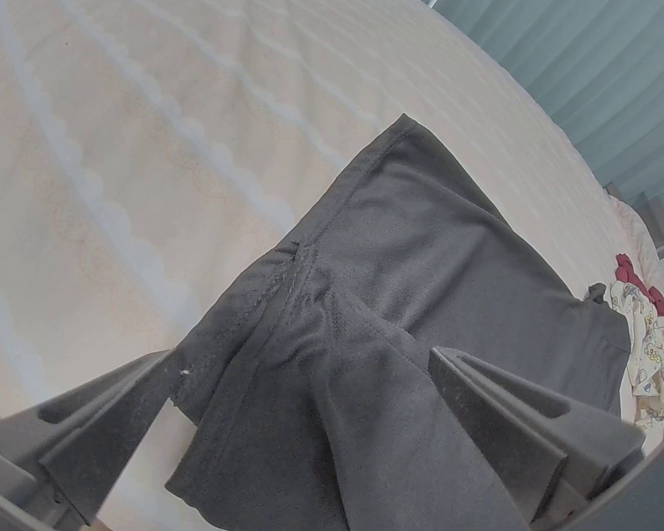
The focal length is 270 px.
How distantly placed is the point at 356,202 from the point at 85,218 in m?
0.17

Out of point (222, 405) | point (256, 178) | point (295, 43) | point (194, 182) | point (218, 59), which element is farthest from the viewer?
point (295, 43)

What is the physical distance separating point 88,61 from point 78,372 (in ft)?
0.74

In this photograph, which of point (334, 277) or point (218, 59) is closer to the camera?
point (334, 277)

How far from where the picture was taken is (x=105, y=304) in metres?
0.10

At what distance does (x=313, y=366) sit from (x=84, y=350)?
0.11m

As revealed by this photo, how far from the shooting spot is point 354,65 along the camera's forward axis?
27.8cm

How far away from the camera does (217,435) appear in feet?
0.35

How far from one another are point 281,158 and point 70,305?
154 millimetres

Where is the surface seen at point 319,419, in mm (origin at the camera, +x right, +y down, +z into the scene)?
(-5, 77, 130)

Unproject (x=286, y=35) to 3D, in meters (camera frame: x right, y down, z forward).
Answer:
(-0.048, -0.265, 0.244)

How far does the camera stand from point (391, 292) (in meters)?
0.18

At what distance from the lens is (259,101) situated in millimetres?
189

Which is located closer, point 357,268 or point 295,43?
point 357,268

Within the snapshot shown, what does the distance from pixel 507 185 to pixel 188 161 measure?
0.39 m

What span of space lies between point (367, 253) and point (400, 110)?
0.665 ft

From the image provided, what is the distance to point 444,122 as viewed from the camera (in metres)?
0.32

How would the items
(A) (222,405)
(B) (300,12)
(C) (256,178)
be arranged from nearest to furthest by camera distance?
1. (A) (222,405)
2. (C) (256,178)
3. (B) (300,12)

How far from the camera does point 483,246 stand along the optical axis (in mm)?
245

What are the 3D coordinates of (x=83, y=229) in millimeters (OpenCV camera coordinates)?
(-127, -14, 106)

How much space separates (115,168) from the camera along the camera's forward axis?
0.401ft

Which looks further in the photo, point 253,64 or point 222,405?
point 253,64

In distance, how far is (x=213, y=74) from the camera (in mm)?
177
